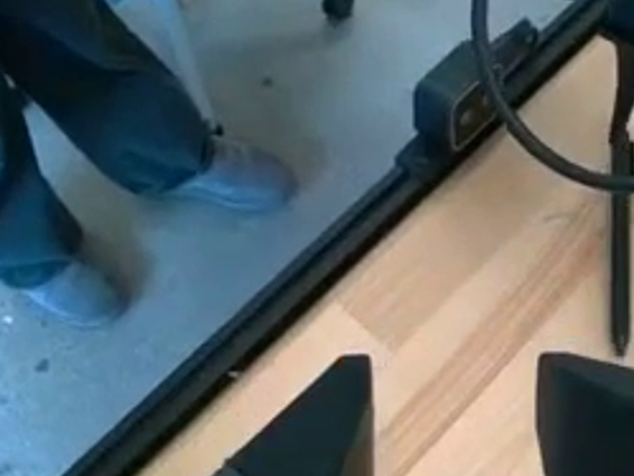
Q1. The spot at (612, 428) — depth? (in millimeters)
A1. 81 mm

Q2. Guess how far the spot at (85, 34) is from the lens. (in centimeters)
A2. 100.4 cm

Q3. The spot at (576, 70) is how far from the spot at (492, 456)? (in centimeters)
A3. 24.5 cm

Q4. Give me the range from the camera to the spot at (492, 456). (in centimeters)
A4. 40.2 cm

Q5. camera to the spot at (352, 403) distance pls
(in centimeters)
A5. 8.8 cm

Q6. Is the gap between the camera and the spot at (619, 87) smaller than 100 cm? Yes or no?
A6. yes

